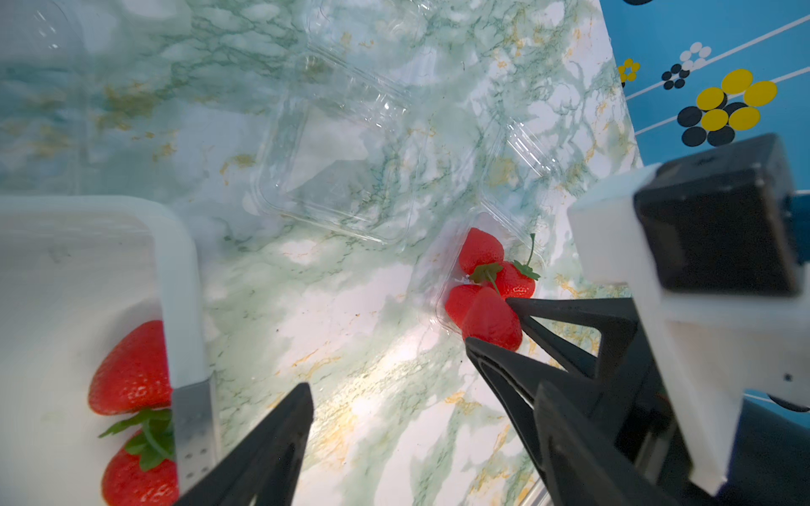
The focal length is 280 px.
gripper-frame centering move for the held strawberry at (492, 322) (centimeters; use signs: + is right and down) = 4.8, 4.0
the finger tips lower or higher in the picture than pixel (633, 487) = higher
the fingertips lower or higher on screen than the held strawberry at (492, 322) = lower
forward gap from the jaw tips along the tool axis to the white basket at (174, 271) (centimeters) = 2.3
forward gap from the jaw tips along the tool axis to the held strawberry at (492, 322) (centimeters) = 7.9
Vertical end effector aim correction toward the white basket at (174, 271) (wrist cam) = up
